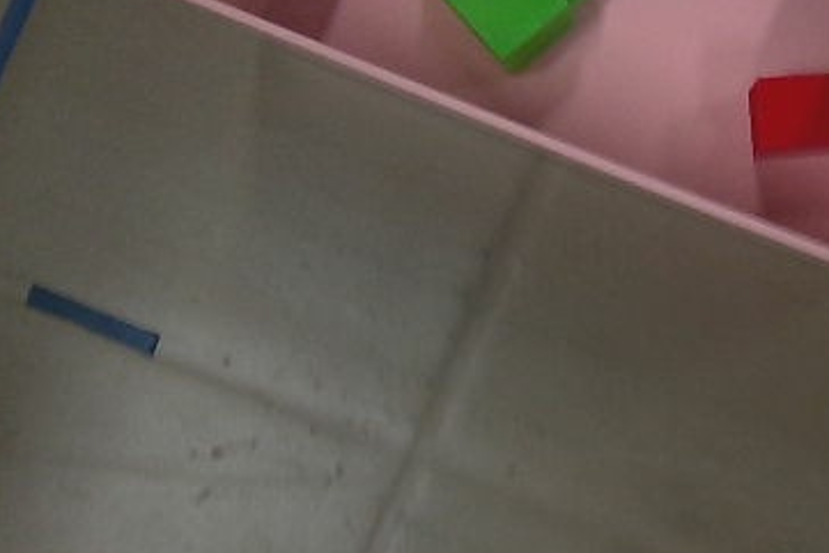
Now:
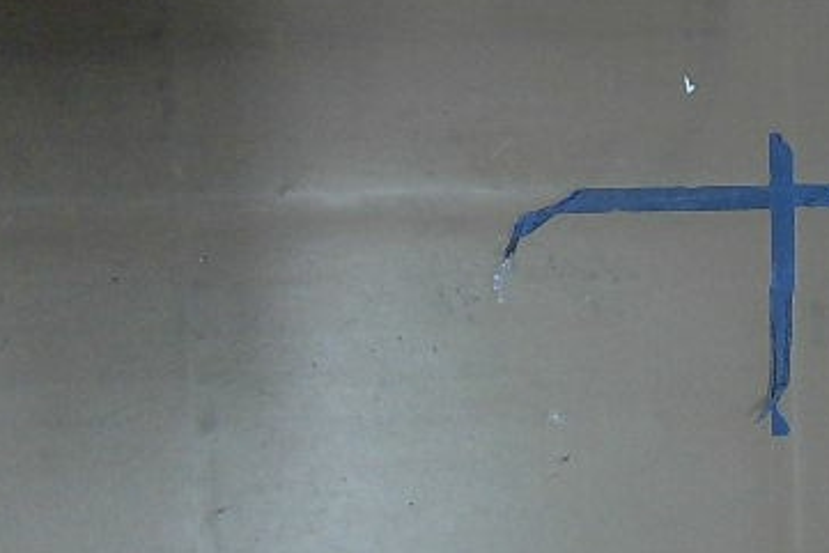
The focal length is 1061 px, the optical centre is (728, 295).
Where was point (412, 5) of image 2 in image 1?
[690, 361]
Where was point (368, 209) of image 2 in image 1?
[575, 515]
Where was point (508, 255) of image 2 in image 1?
out of view
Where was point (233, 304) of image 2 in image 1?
[422, 546]
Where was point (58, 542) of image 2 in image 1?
out of view
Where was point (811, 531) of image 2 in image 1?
out of view
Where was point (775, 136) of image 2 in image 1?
out of view
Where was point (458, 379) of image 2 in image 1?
out of view
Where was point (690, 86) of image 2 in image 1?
out of view
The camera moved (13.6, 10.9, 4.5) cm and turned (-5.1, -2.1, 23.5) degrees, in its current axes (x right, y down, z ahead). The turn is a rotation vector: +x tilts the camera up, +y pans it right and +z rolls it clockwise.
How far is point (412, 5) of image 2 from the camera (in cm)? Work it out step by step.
Match in image 1: (690, 361)
Lens distortion: small
Without the rotation = (690, 361) rotated by (5.1, 2.1, -23.5) degrees = (738, 271)
Shift in x = 738 - 412 = 326 px
Pixels from centre = 738 - 728 = 10 px
Depth = (focal length * move right - pixels from centre * move ahead) / shift = (1061 * 13.6 - 10 * 4.5) / 326 = (14429.6 - 45) / 326 = 14384.6 / 326 = 44.1 cm
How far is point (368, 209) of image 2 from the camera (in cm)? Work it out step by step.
Match in image 1: (575, 515)
Lens distortion: small
Without the rotation = (575, 515) rotated by (5.1, 2.1, -23.5) degrees = (695, 454)
Shift in x = 695 - 368 = 327 px
Pixels from centre = 695 - 728 = -33 px
Depth = (focal length * move right - pixels from centre * move ahead) / shift = (1061 * 13.6 - (-33) * 4.5) / 327 = (14429.6 - (-148.5)) / 327 = 14578.1 / 327 = 44.6 cm
